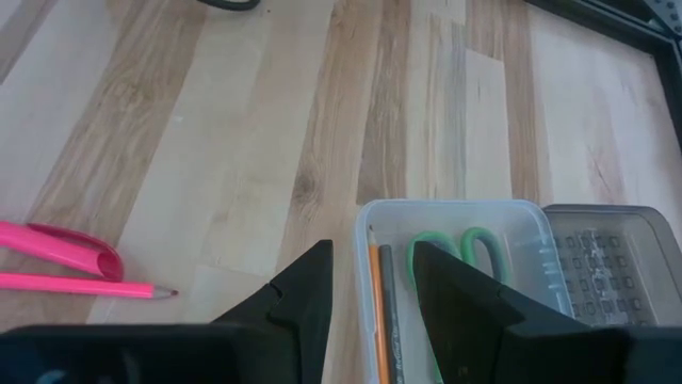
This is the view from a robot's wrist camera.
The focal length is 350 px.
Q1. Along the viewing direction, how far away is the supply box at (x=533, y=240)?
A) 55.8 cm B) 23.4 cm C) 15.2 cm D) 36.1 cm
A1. B) 23.4 cm

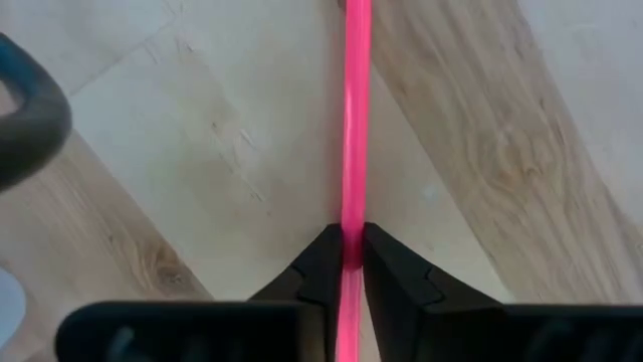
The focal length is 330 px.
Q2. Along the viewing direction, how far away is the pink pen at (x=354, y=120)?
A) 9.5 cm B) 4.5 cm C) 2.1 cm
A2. A) 9.5 cm

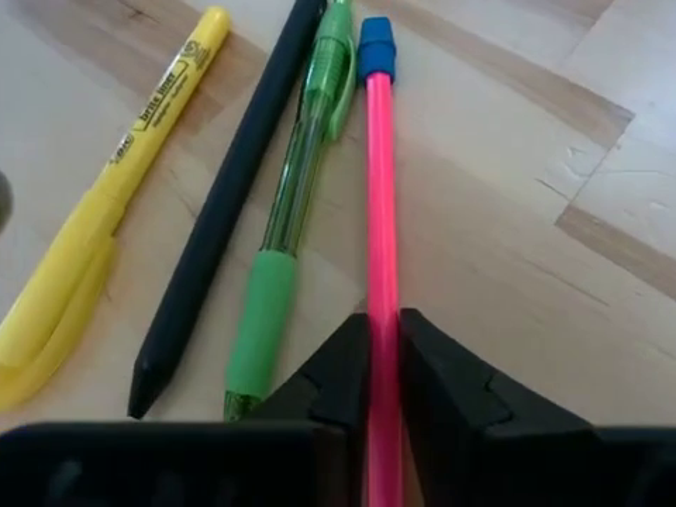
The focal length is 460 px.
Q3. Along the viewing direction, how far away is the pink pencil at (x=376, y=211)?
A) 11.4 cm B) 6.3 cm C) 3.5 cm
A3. A) 11.4 cm

